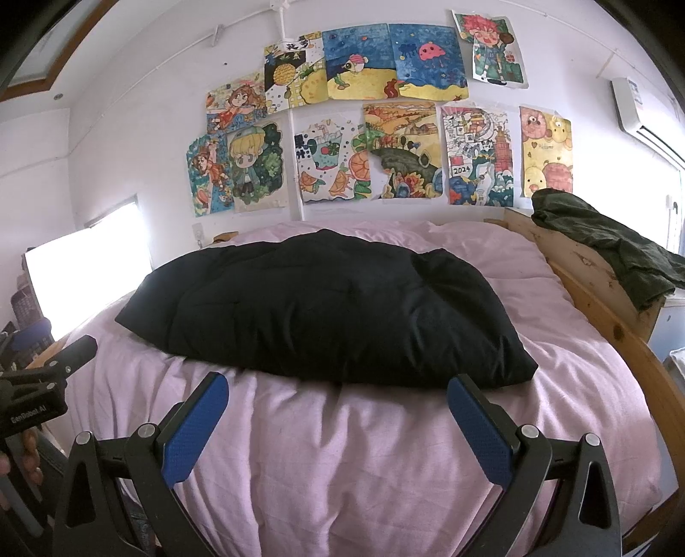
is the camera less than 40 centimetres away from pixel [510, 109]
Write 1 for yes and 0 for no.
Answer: 0
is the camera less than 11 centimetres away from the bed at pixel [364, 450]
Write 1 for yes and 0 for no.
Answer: 0
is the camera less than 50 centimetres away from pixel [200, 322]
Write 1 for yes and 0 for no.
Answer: 1
